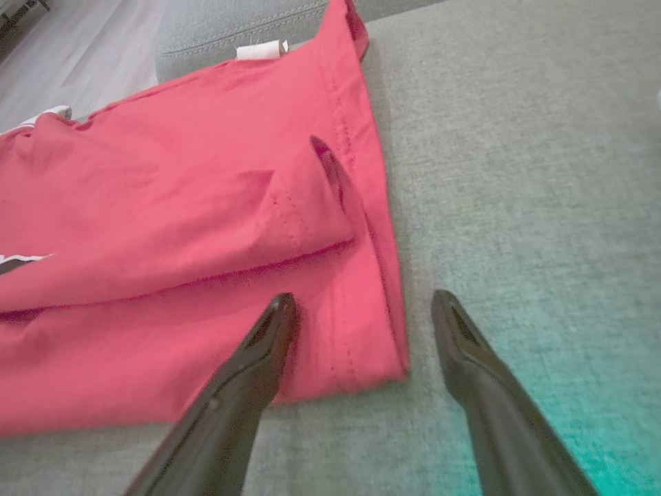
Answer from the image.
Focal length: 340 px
The surface at (81, 432) appears at a camera distance of 0.110 meters.
The surface at (432, 417) appears at a camera distance of 0.081 meters.
The surface at (452, 219) appears at a camera distance of 0.111 meters.
The surface at (369, 397) appears at a camera distance of 0.088 meters.
